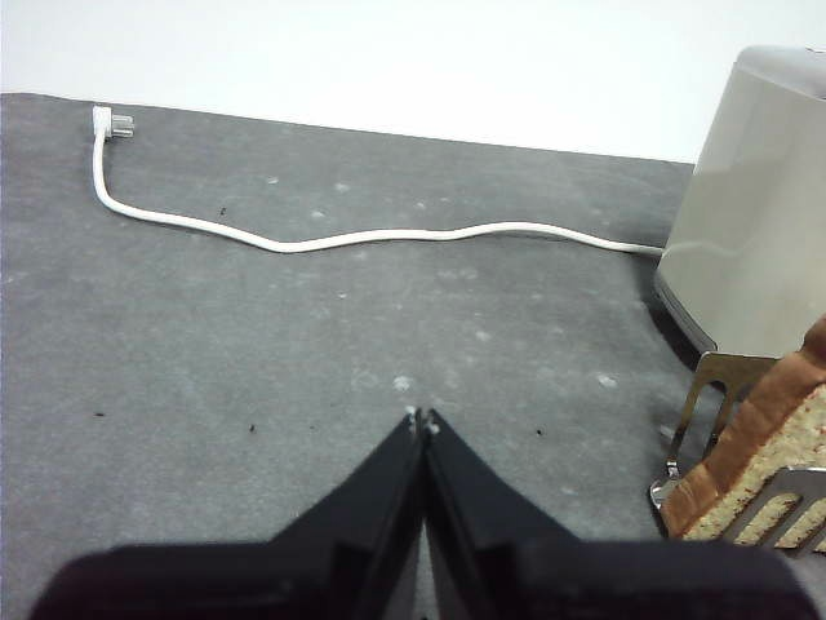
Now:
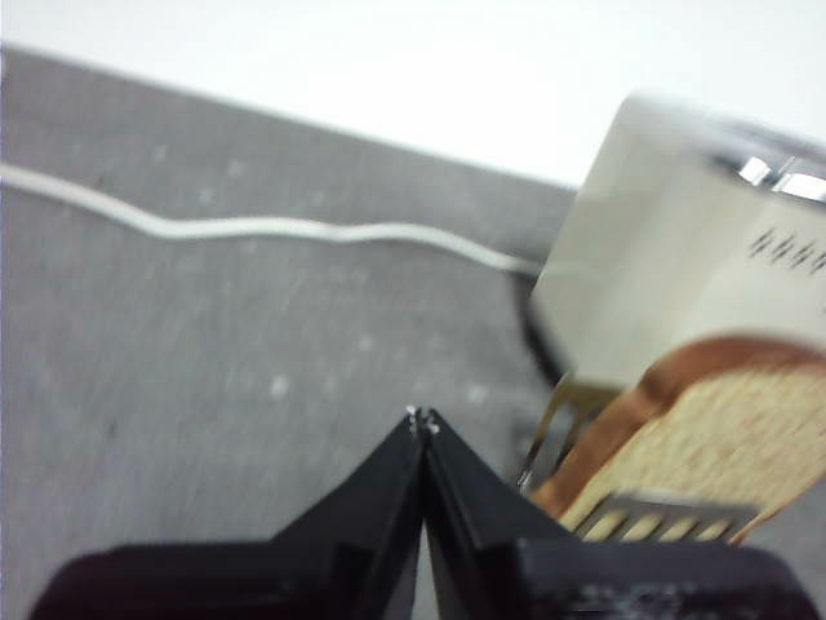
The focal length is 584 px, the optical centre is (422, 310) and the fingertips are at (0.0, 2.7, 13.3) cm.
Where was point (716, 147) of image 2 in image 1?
out of view
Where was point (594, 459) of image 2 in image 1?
[756, 433]
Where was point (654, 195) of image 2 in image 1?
[786, 155]
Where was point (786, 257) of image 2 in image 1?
out of view
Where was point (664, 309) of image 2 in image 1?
[812, 269]
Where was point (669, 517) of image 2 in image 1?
out of view
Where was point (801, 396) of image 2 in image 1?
out of view
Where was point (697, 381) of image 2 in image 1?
out of view
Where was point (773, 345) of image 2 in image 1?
out of view
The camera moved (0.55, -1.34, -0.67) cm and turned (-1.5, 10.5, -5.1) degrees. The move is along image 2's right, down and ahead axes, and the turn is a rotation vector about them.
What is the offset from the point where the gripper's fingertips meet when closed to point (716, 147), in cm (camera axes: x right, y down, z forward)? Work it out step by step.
Same point in image 1: out of view, so can't triangulate
Estimated depth ≈ 30.1 cm
Right of the camera ≈ 15.0 cm
Down from the camera ≈ -8.3 cm
Offset = (right, down, depth) − fingertips = (15.0, -8.3, 30.1) − (0.0, 2.7, 13.3) = (15.0, -11.0, 16.8) cm
Between the fingers? no
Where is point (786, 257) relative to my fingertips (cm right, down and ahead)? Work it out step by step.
Same point in image 1: out of view, so can't triangulate
Estimated depth ≈ 30.8 cm
Right of the camera ≈ 19.0 cm
Down from the camera ≈ -2.8 cm
Offset = (right, down, depth) − fingertips = (19.0, -2.8, 30.8) − (0.0, 2.7, 13.3) = (19.0, -5.5, 17.5) cm
Between the fingers? no
